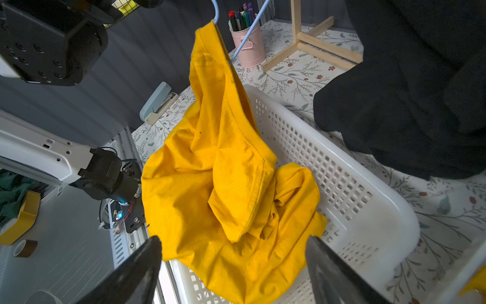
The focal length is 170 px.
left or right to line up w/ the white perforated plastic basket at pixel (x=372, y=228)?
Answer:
right
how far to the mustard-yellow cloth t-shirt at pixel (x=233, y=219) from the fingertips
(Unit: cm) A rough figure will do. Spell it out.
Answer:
seventeen centimetres
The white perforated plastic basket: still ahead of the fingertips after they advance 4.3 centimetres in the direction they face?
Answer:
yes
